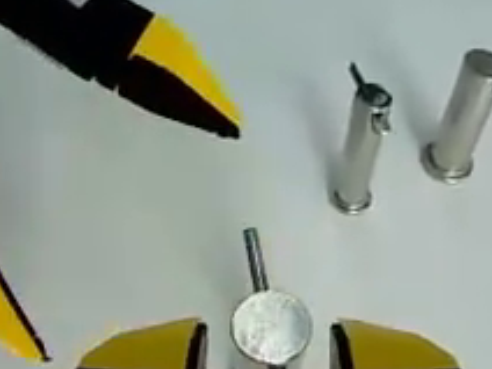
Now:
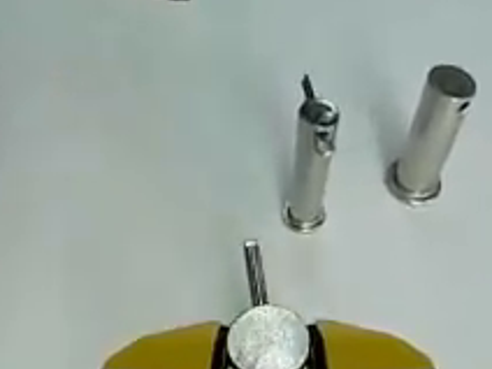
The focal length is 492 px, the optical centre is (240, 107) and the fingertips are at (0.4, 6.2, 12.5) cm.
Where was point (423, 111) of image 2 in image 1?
[458, 93]
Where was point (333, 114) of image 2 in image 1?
[386, 97]
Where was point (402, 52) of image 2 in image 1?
[422, 41]
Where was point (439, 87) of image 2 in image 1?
[475, 69]
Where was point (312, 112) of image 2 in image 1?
[368, 95]
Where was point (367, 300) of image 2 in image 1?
[404, 282]
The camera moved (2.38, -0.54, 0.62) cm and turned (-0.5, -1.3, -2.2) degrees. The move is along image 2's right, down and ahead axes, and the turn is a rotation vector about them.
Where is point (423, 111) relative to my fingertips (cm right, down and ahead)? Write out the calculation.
Same point in image 1: (458, 93)
Lens distortion: too large to triangulate
Depth ≈ 18.0 cm
Right of the camera ≈ 7.0 cm
Down from the camera ≈ 0.2 cm
From the fingertips = (right, down, depth) - fingertips = (7.0, 0.2, 18.0) - (0.4, 6.2, 12.5) = (6.6, -6.0, 5.5) cm
Would closing now pinch that exact spot? no
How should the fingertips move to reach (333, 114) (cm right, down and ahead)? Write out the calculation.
Same point in image 1: (386, 97)
Lens distortion: small
With the camera's turn undone = (386, 97) rotated by (0.5, 1.3, 2.2) degrees = (399, 98)
Shift in x = 399 - 333 = 66 px
Pixels from centre = 399 - 240 = 159 px
Depth = (focal length * move right - pixels from centre * move ahead) / shift = (492 * 2.38 - 159 * 0.62) / 66 = (1170.96 - 98.58) / 66 = 1072.38 / 66 = 16.2 cm
Right of the camera = (x - centre x) * depth / focal length = (333 - 240) * 16.2 / 492 = 3.1 cm
Down from the camera = (y - centre y) * depth / focal length = (114 - 107) * 16.2 / 492 = 0.2 cm
From the fingertips = (right, down, depth) - fingertips = (3.1, 0.2, 16.2) - (0.4, 6.2, 12.5) = (2.7, -6.0, 3.7) cm
Would closing now pinch that exact spot? no
